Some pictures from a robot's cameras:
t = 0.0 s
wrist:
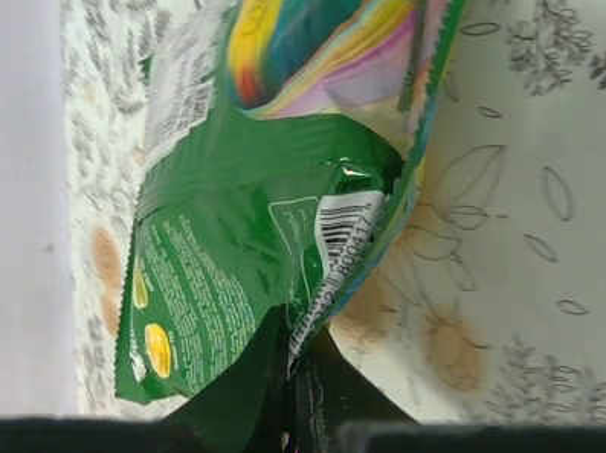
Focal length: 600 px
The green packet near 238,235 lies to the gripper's left.
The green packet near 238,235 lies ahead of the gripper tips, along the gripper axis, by 0.017 meters.
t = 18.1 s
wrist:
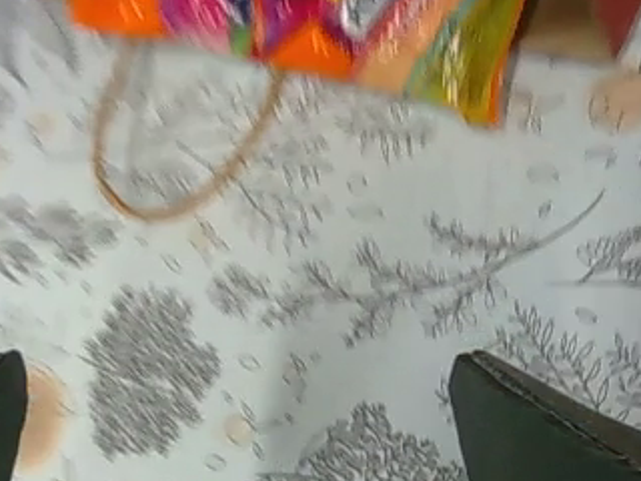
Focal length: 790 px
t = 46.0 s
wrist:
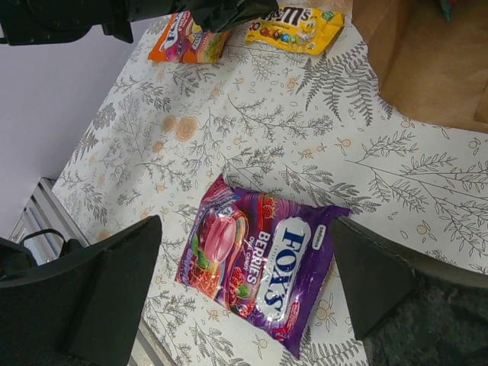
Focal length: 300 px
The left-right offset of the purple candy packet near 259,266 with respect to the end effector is 0.013 meters right.
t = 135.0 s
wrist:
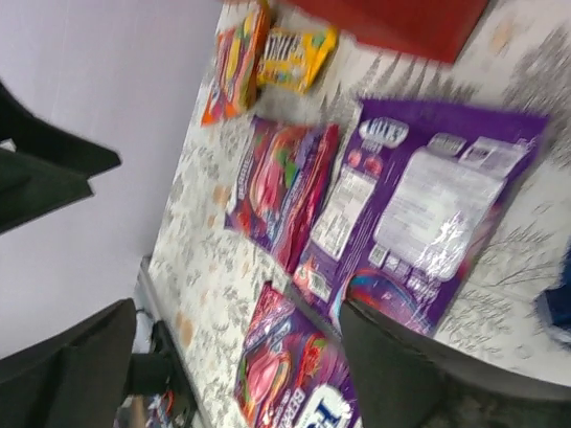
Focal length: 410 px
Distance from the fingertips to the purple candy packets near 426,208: 0.149 meters.
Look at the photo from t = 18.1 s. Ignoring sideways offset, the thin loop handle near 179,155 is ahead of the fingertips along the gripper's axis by 0.149 meters.
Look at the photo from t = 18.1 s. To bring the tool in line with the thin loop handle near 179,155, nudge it left.
